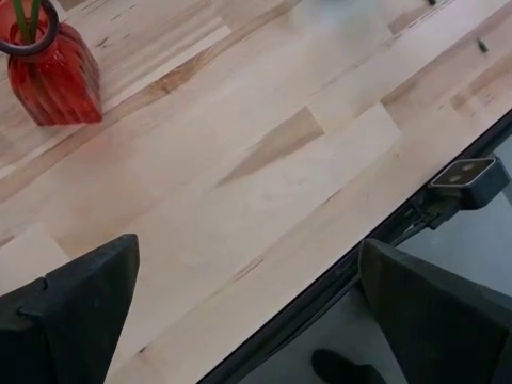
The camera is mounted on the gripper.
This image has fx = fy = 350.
Would a small move of the gripper to the camera's right take it farther from the red vase? -> yes
Turning the image 90 degrees clockwise, in which half would the red vase land, top or bottom? -> top
